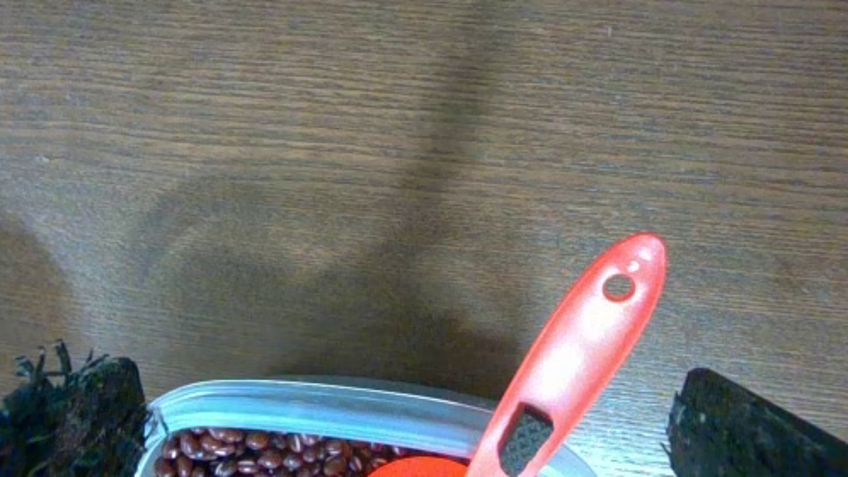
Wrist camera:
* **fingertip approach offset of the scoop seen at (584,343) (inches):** 1.3
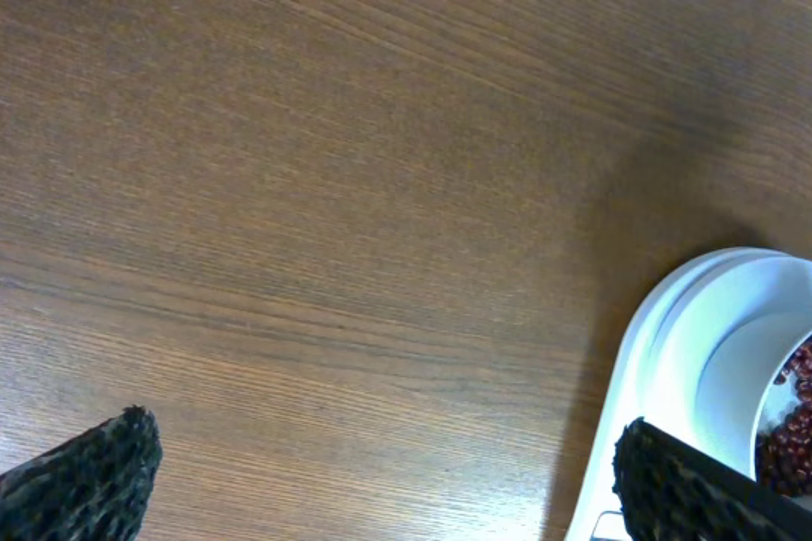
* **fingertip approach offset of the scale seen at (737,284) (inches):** 6.1
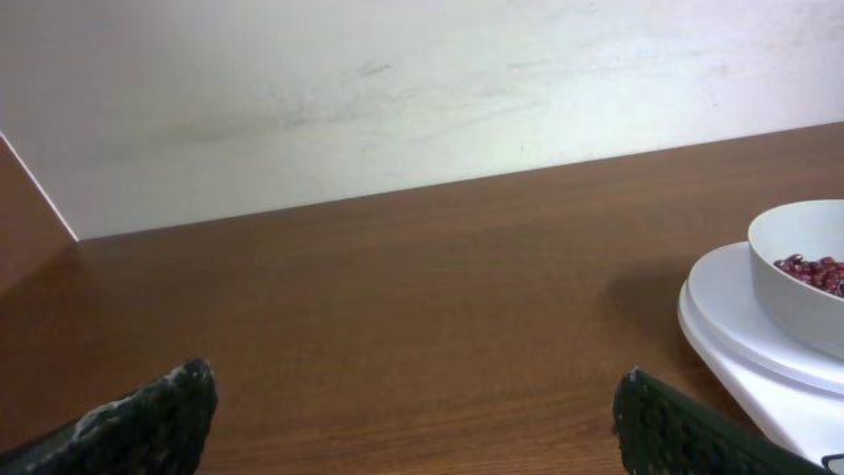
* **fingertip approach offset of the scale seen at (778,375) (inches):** 4.5
